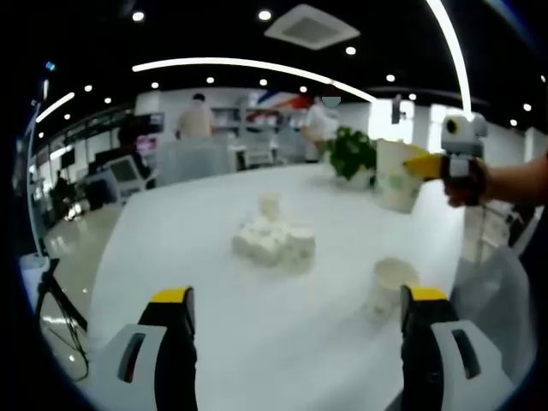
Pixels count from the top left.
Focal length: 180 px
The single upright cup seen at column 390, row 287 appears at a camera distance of nineteen centimetres.
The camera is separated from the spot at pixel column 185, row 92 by three hundred fifty-two centimetres.
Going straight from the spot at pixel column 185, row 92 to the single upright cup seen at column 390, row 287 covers five hundred fifty-four centimetres.
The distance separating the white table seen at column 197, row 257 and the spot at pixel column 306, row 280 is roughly twenty-five centimetres.
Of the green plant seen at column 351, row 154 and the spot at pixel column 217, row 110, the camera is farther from the spot at pixel column 217, row 110.
